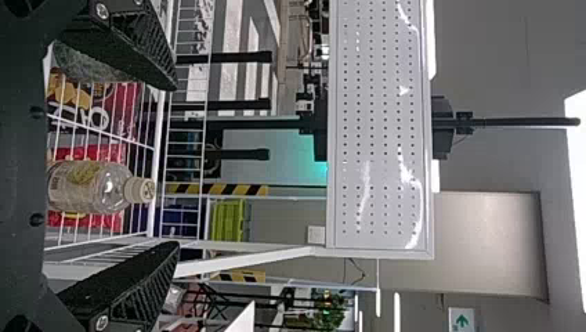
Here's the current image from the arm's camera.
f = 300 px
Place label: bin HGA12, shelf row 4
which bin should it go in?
It should go in bin HGA12.
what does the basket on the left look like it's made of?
white metal wire
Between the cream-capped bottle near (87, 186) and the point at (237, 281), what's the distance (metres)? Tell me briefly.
approx 1.94 meters
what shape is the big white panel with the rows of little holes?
long rectangle
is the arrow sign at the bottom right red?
No, the arrow sign at the bottom right is green and white.
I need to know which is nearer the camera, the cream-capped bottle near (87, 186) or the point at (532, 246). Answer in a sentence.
It looks like the cream-capped bottle near (87, 186) is nearer.
